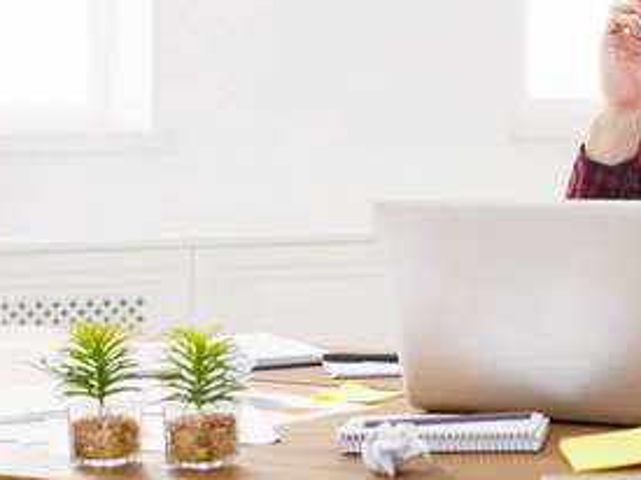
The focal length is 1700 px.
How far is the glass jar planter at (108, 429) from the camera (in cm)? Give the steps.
Endpoints: (107, 396), (107, 468)
Physical size ≈ 6.6 cm
Apparent size = 468 - 396 = 72 px
Distance = focal length × physical size / apparent size = 1700 × 6.6 / 72 = 155.8 cm
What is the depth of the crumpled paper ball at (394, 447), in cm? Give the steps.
Endpoints: (363, 464), (419, 433)
Physical size ≈ 5.7 cm
Apparent size = √((419 - 363)² + (464 - 433)²) = 64 px
Distance = focal length × physical size / apparent size = 1700 × 5.7 / 64 = 151.4 cm
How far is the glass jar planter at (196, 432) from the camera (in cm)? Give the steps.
Endpoints: (163, 436), (239, 436)
Physical size ≈ 6.9 cm
Apparent size = 239 - 163 = 76 px
Distance = focal length × physical size / apparent size = 1700 × 6.9 / 76 = 154.3 cm
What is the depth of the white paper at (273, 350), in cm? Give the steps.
Endpoints: (237, 349), (326, 350)
Physical size ≈ 11.5 cm
Apparent size = √((326 - 237)² + (350 - 349)²) = 89 px
Distance = focal length × physical size / apparent size = 1700 × 11.5 / 89 = 219.7 cm
